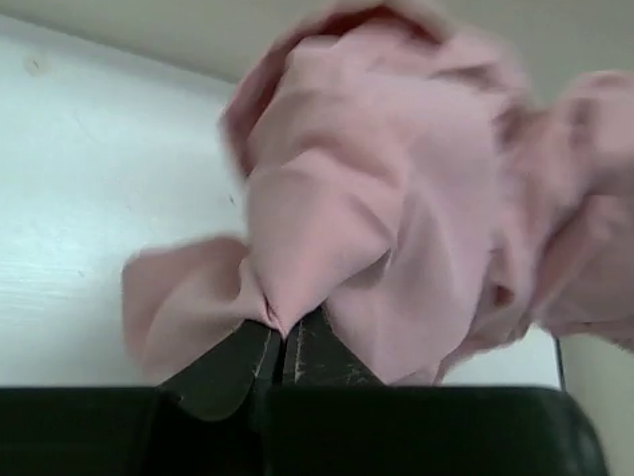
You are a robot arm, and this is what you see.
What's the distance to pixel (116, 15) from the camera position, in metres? approx. 0.589 m
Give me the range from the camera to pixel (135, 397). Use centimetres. approx. 3.4 cm
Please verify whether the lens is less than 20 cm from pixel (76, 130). no
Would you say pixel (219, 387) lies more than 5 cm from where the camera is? yes
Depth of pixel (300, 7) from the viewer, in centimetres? approx. 57.8 cm
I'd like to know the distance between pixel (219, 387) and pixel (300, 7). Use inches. approx. 22.4 in
